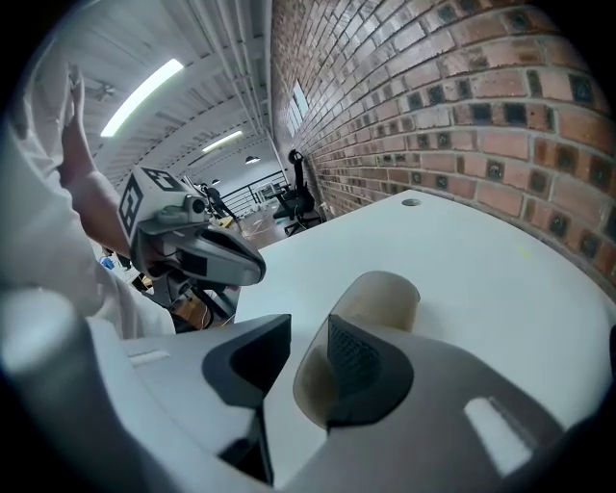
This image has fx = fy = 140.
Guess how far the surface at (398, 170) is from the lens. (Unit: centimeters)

About 47.2 cm.

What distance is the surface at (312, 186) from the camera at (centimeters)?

About 206.7 cm.

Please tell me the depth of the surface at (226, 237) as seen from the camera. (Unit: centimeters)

About 15.9 cm.

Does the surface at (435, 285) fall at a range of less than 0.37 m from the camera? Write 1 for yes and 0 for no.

1

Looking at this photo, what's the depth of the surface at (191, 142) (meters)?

About 2.757 m.

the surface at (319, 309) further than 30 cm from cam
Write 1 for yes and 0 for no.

0

